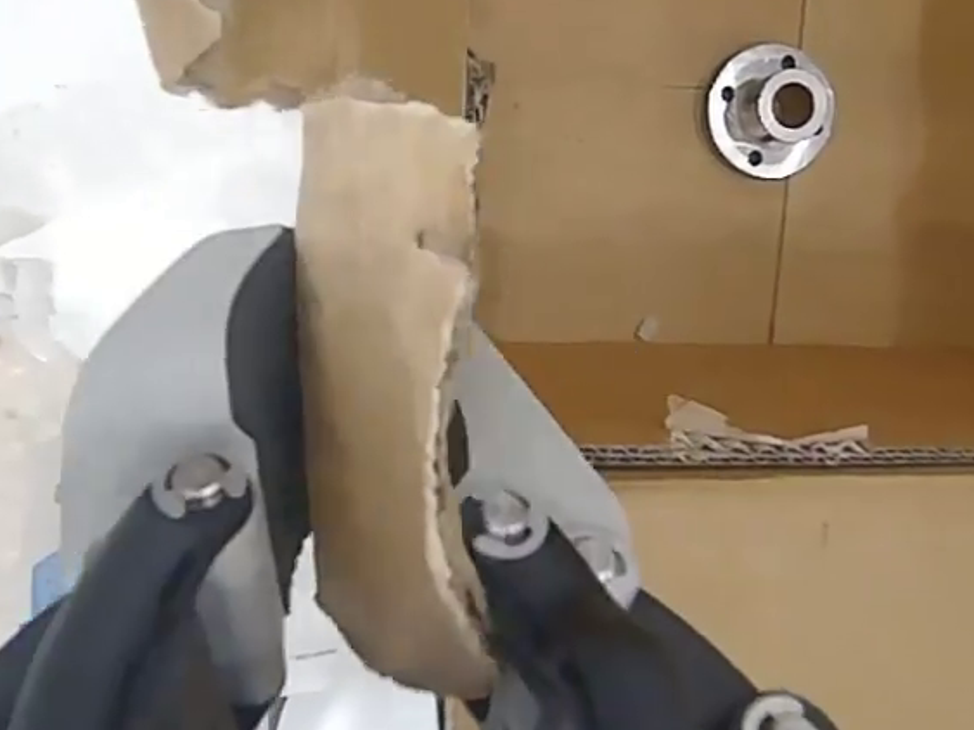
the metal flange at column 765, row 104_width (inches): 2.1
